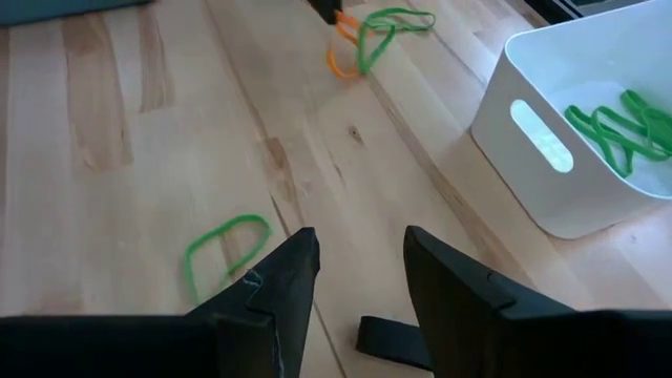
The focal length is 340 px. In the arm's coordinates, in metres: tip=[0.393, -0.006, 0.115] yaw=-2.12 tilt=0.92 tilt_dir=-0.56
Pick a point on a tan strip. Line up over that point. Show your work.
Tan strip: pixel (99, 127)
Where the gripper would land: (348, 319)
Error right in the picture ≈ -0.200 m
Error up in the picture ≈ 0.144 m
Picture right, in the arm's axes = (cos(yaw), sin(yaw)) = (cos(-2.12), sin(-2.12)) = (-0.522, -0.853)
Picture up, in the arm's axes = (-sin(yaw), cos(yaw)) = (0.853, -0.522)
Move = error right × picture right + error up × picture up = -0.200 × (-0.522, -0.853) + 0.144 × (0.853, -0.522) = (0.227, 0.095) m
Target = tip + move = (0.393, -0.006) + (0.227, 0.095) = (0.620, 0.089) m
Distance to move = √(0.227² + 0.095²) = 0.246 m
Lined up before the move (within 0.02 m)? 0.246 ≥ 0.02, so no
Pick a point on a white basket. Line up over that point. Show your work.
White basket: pixel (570, 63)
Where the gripper would land: (348, 319)
Error right in the picture ≈ 0.196 m
Error up in the picture ≈ 0.204 m
Picture right, in the arm's axes = (cos(yaw), sin(yaw)) = (cos(-2.12), sin(-2.12)) = (-0.522, -0.853)
Picture up, in the arm's axes = (-sin(yaw), cos(yaw)) = (0.853, -0.522)
Move = error right × picture right + error up × picture up = 0.196 × (-0.522, -0.853) + 0.204 × (0.853, -0.522) = (0.072, -0.274) m
Target = tip + move = (0.393, -0.006) + (0.072, -0.274) = (0.465, -0.280) m
Distance to move = √(0.072² + (-0.274)²) = 0.283 m
Lined up before the move (within 0.02 m)? 0.283 ≥ 0.02, so no
